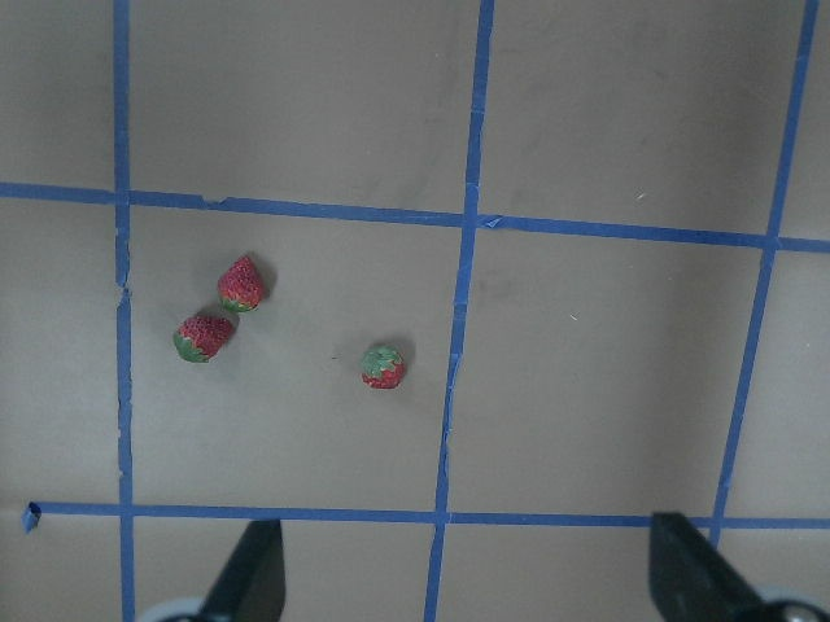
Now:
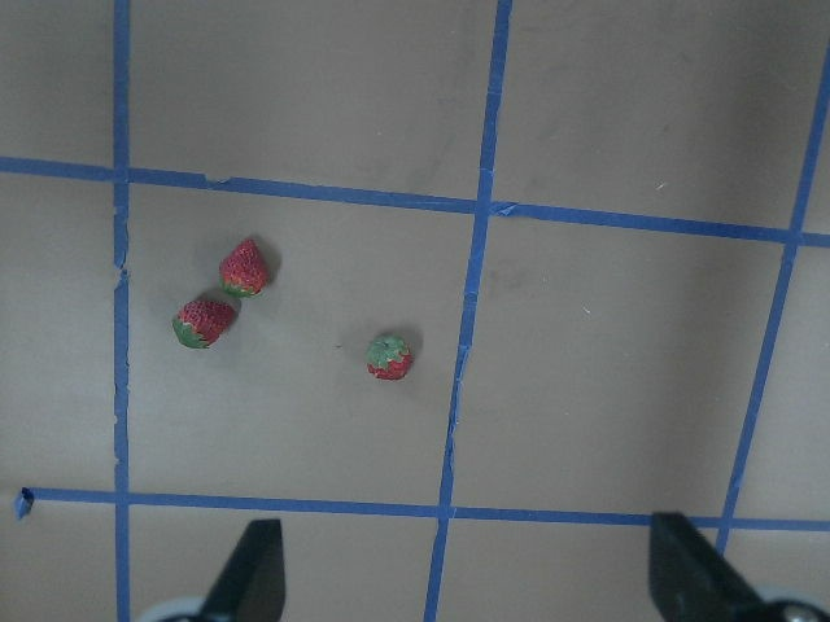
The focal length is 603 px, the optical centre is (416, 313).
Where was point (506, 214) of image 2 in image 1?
[492, 226]
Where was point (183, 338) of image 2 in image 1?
[184, 353]
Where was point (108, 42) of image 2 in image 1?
[108, 72]
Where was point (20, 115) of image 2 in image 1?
[24, 143]
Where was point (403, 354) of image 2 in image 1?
[396, 363]
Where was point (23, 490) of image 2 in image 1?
[31, 504]
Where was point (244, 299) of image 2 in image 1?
[242, 314]
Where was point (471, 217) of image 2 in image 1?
[459, 230]
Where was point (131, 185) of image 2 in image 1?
[132, 207]
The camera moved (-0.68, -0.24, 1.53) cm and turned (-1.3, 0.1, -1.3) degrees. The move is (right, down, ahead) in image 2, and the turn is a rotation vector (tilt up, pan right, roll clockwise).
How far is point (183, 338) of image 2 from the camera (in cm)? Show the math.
Same point in image 1: (184, 353)
Lens distortion: small
Without the rotation = (184, 353) rotated by (1.3, -0.1, 1.3) degrees = (182, 334)
Disparity in y = 334 - 338 = -4 px, too small to triangulate
Depth by eye: about 39.5 cm
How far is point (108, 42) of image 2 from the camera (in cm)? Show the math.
Same point in image 1: (108, 72)
Lens distortion: small
Without the rotation = (108, 72) rotated by (1.3, -0.1, 1.3) degrees = (109, 49)
Disparity in y = 49 - 42 = 7 px, too small to triangulate
Depth by eye: about 37.6 cm
